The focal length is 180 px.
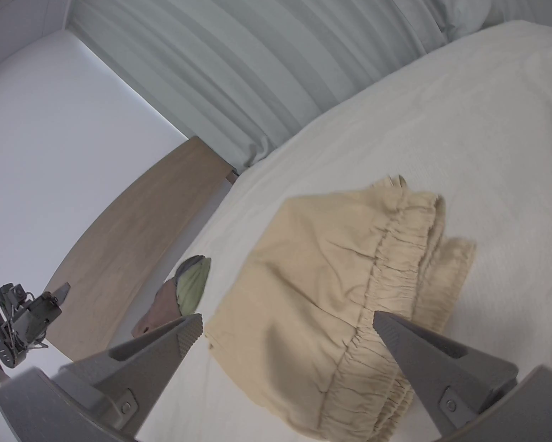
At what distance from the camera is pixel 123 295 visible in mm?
686

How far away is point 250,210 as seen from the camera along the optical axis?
0.555 m

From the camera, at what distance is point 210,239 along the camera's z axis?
2.288ft

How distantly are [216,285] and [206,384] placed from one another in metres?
0.209

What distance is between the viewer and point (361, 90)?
29.11 inches

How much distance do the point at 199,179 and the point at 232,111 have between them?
1.595 ft

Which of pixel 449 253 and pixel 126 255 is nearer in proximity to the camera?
pixel 449 253

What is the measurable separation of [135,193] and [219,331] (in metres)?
1.021

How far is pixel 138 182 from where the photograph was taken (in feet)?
2.958

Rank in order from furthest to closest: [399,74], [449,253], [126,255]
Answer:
1. [126,255]
2. [399,74]
3. [449,253]

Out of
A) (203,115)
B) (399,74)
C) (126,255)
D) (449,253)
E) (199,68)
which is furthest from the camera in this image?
(203,115)

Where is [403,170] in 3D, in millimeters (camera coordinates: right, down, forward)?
(158, -64, 196)

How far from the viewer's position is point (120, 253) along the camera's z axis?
2.431ft

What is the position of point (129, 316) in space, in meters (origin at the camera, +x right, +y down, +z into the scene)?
(-0.694, 0.439, 0.670)

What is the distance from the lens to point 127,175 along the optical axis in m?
0.925

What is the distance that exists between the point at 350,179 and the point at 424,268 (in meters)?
0.192

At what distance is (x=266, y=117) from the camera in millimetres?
1034

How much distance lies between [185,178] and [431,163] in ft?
3.987

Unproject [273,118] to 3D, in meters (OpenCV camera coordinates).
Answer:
(-0.022, -0.616, 1.035)

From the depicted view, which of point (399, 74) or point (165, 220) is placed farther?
point (165, 220)

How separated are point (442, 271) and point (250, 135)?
123.9cm

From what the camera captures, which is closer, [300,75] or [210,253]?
[210,253]

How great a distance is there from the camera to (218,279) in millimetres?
399
